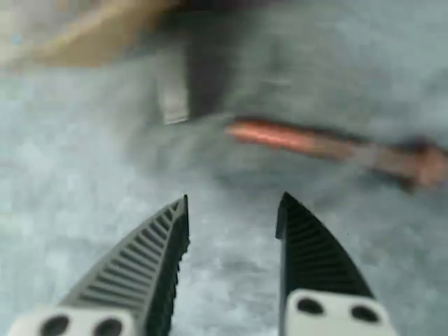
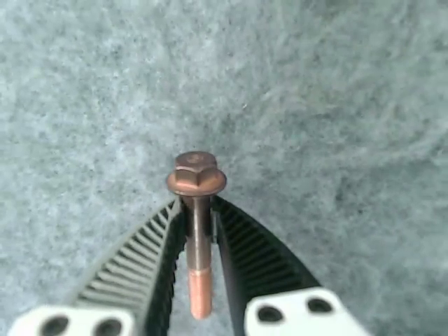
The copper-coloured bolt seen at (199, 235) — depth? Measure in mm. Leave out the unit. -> 117
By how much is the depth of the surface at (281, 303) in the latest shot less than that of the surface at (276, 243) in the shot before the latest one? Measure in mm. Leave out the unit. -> 59
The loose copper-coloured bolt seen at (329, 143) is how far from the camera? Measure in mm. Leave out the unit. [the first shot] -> 119
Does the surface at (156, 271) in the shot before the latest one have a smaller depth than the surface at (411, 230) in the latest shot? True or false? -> true
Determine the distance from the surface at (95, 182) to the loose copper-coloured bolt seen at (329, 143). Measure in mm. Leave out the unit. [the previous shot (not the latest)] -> 100
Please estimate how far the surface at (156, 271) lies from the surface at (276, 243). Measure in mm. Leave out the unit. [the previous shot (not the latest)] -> 60
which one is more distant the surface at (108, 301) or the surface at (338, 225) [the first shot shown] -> surface at (338, 225)
